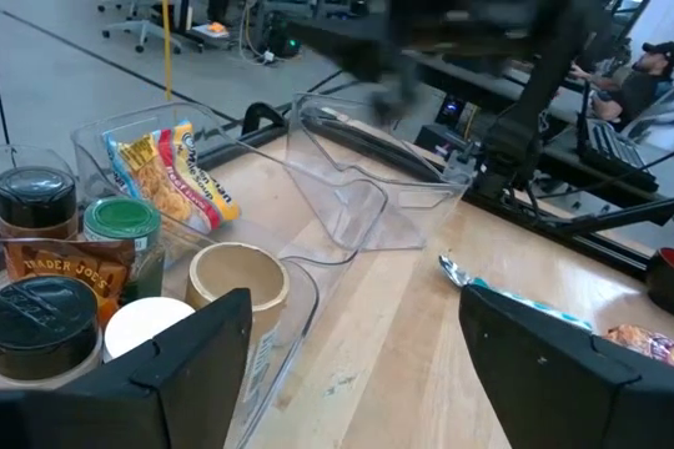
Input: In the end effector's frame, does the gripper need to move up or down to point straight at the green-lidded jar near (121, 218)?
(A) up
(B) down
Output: B
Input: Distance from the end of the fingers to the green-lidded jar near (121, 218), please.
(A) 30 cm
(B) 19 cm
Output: B
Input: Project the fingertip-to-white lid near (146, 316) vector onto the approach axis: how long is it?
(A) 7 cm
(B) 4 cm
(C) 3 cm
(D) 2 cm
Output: A
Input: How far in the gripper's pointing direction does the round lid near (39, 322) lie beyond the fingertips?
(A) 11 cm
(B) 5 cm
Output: B
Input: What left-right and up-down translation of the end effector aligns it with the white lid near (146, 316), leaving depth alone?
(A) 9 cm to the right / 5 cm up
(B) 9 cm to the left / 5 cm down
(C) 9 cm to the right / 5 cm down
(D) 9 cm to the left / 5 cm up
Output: B
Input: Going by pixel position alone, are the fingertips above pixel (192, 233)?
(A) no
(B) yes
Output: A
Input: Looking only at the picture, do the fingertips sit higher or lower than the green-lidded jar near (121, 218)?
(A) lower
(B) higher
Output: A
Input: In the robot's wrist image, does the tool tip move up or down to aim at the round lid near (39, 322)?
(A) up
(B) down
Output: B
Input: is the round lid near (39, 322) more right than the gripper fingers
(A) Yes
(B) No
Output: B
